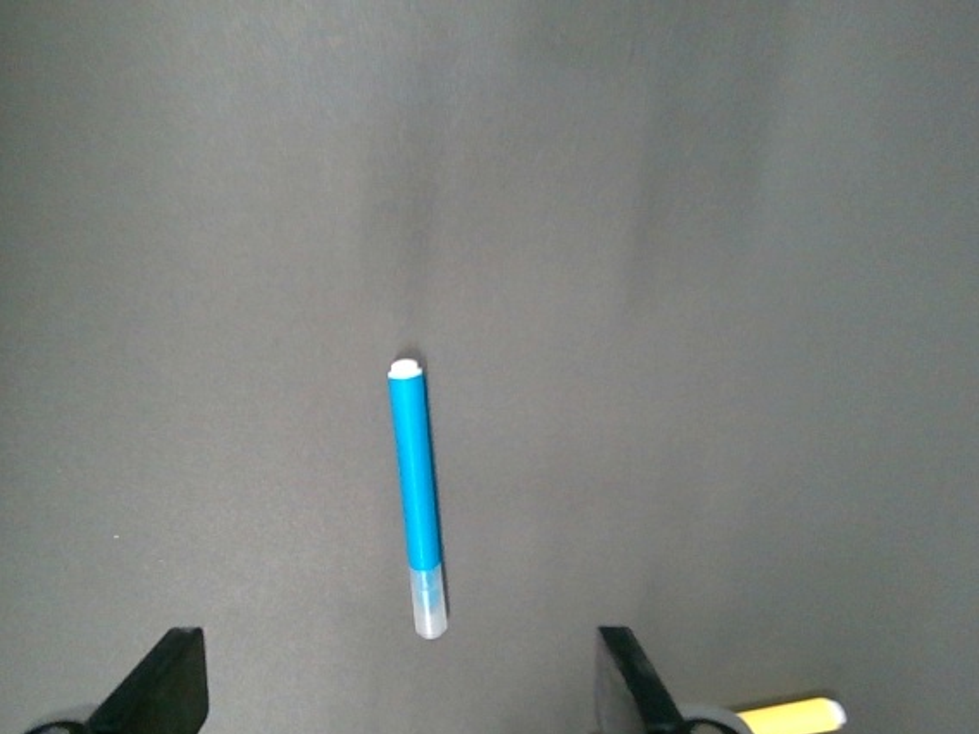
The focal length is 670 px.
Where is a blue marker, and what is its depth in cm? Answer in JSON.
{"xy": [405, 374], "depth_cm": 29.3}
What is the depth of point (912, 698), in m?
0.351
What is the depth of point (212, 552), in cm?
31.5
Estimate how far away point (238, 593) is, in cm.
32.0
